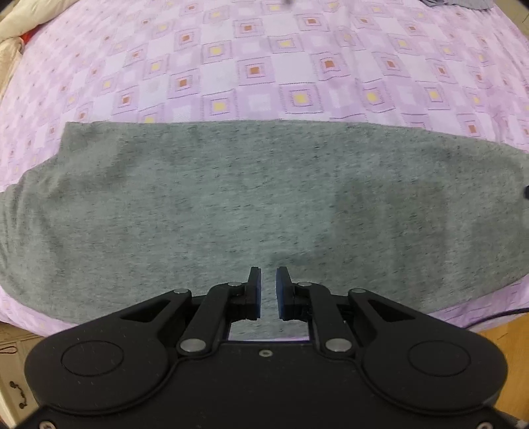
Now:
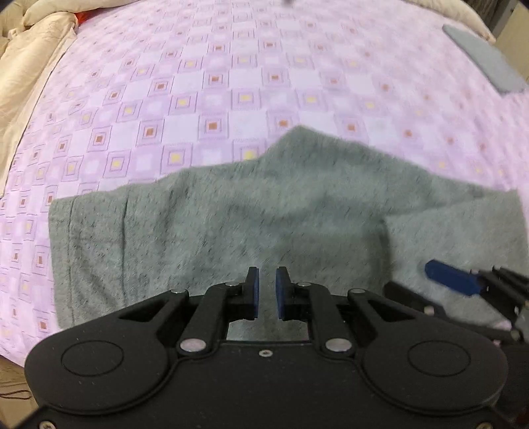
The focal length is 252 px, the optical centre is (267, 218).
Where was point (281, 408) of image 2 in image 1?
on the gripper
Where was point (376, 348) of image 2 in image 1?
on the gripper
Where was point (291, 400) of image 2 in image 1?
on the gripper
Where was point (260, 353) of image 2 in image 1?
on the gripper
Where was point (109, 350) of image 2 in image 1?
on the gripper
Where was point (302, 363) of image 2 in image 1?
on the gripper
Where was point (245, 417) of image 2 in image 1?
on the gripper
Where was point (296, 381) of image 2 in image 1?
on the gripper
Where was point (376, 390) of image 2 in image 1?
on the gripper
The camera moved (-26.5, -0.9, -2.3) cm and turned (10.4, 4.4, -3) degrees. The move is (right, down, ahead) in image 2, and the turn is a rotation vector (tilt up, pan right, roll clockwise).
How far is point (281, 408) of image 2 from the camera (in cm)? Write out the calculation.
Same point in image 1: it moves with the camera, so can't triangulate
Estimated depth ~ 4.1 cm
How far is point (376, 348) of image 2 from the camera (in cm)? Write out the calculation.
Same point in image 1: it moves with the camera, so can't triangulate
Estimated depth ~ 5.6 cm
